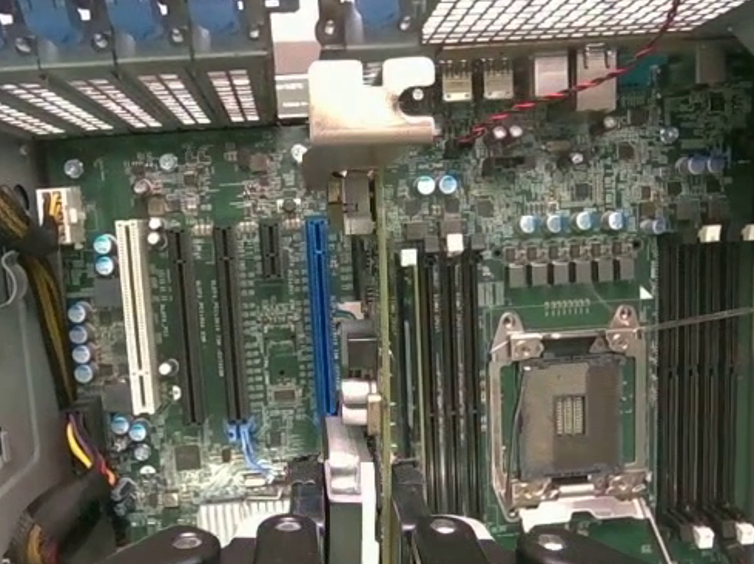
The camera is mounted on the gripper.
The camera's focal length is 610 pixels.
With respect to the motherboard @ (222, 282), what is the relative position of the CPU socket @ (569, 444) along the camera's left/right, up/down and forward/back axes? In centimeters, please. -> Right by 16.2 cm, then down by 7.7 cm, then forward by 2.1 cm.
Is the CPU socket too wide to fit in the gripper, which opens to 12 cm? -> No.
